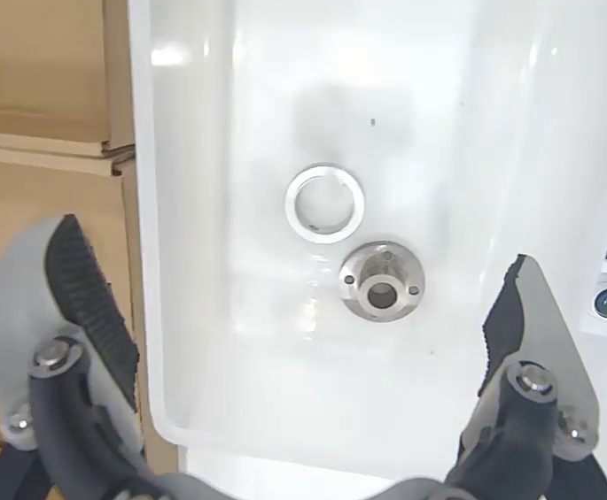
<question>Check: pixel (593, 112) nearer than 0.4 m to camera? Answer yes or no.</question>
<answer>yes</answer>
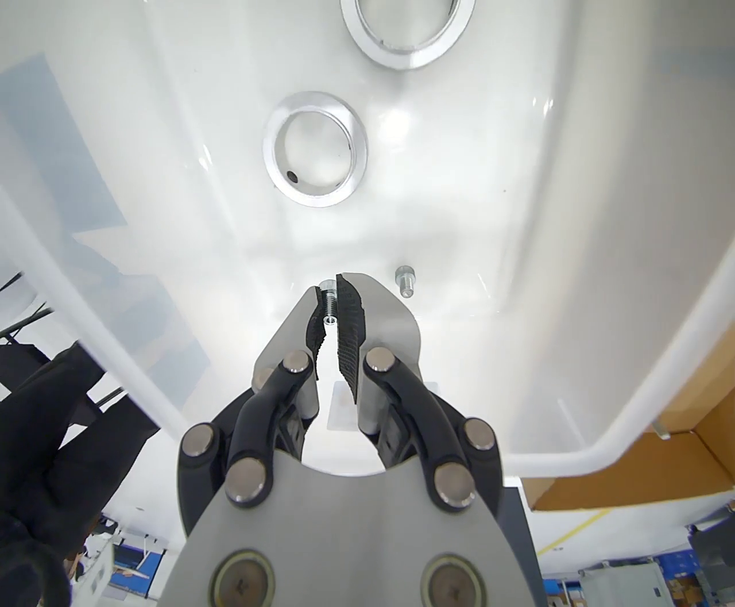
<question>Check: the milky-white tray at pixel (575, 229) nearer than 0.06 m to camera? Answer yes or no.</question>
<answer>no</answer>
